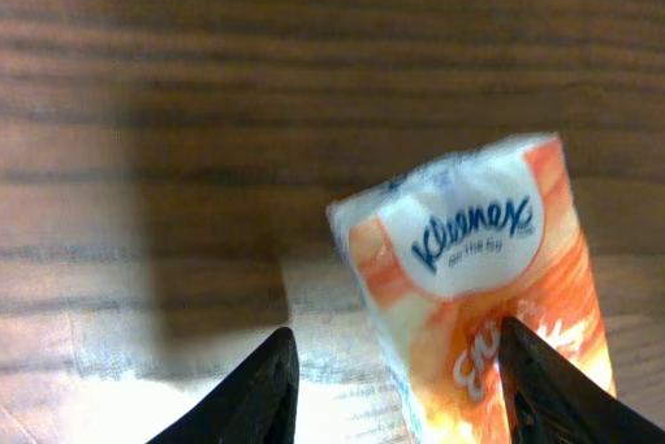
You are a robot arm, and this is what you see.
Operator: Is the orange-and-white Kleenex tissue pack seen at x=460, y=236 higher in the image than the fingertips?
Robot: Yes.
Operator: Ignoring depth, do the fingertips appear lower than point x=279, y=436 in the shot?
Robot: No.
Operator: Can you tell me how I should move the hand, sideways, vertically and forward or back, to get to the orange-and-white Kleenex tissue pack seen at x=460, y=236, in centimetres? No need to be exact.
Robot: For the tool tip to get to the orange-and-white Kleenex tissue pack seen at x=460, y=236, move it 1 cm to the right, 3 cm up and 0 cm forward.
